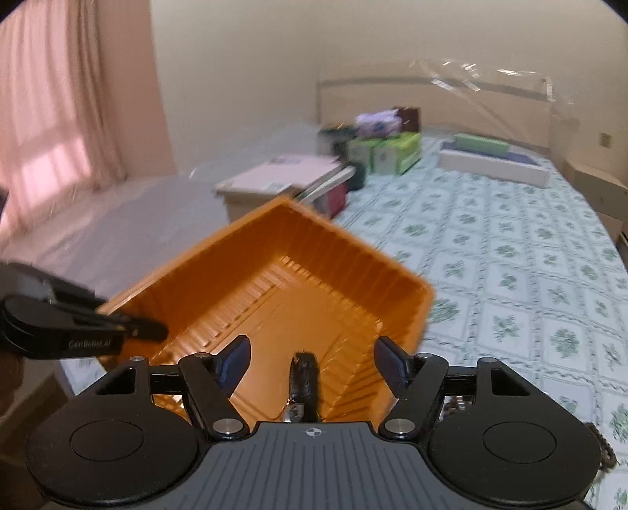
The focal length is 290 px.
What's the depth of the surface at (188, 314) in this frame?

Looks like 24.7 centimeters.

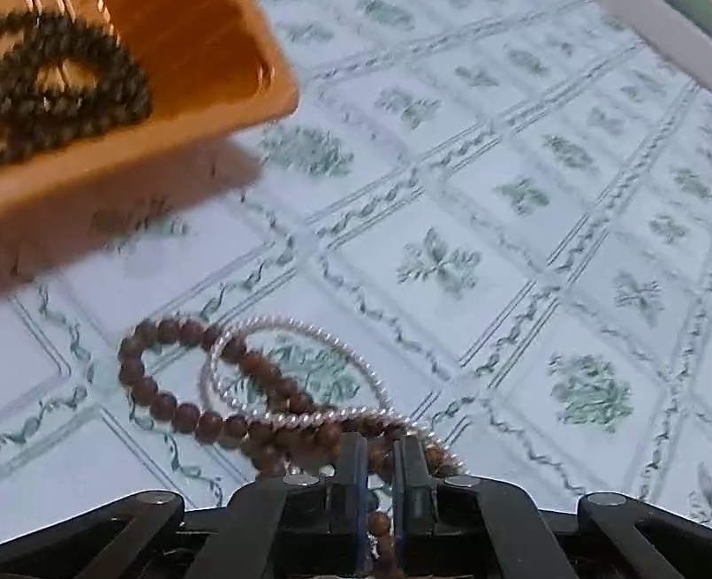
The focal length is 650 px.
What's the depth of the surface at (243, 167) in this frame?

Looks like 29.1 centimeters.

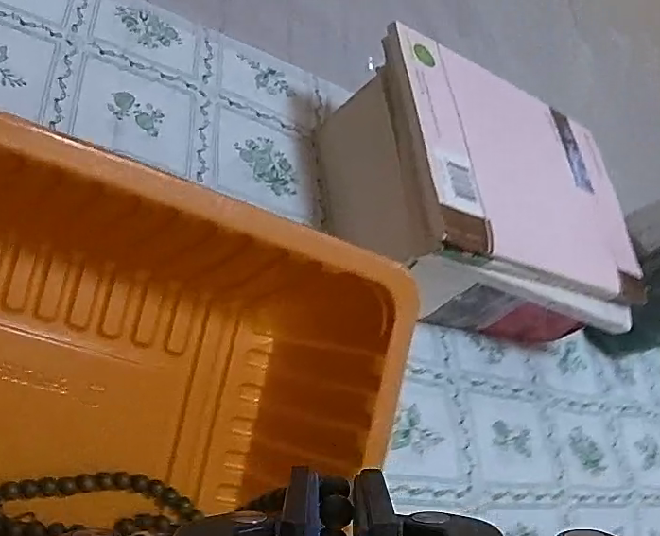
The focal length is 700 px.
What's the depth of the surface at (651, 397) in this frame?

Looks like 65.3 centimeters.

